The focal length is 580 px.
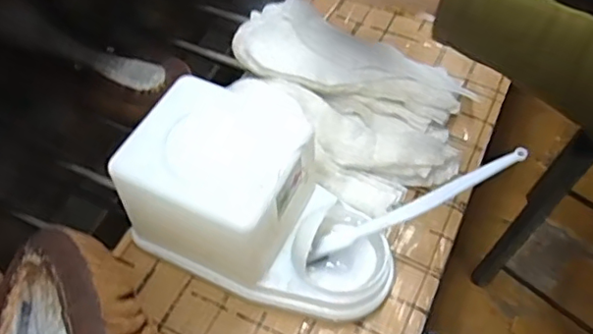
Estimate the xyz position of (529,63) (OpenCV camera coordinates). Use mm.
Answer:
(168, -75, 421)

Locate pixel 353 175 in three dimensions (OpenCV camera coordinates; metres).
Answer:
(0.046, 0.007, 0.472)

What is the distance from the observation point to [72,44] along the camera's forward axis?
0.567 meters

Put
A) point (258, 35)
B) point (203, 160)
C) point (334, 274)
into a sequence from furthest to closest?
1. point (258, 35)
2. point (334, 274)
3. point (203, 160)

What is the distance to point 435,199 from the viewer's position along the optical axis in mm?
421

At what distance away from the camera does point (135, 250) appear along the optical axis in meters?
0.452

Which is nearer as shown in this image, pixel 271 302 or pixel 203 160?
pixel 203 160

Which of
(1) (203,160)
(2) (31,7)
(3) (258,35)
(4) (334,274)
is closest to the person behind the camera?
(1) (203,160)

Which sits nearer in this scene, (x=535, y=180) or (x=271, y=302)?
(x=271, y=302)

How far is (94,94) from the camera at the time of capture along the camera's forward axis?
55.4cm

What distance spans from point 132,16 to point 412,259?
0.442 metres

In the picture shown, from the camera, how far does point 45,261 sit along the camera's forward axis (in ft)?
1.043

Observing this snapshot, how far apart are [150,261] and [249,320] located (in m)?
0.091

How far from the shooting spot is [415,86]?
503mm

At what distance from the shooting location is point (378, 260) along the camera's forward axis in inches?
16.40

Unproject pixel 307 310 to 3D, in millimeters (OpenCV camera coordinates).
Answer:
(8, 102, 413)

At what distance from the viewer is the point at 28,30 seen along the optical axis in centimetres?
56.9

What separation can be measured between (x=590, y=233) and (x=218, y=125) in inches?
47.91

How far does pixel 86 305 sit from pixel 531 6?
34.4 centimetres

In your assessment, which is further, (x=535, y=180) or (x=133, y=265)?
(x=535, y=180)

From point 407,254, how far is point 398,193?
49mm

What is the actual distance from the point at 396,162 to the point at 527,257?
1.009 metres

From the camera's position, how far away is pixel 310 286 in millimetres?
400
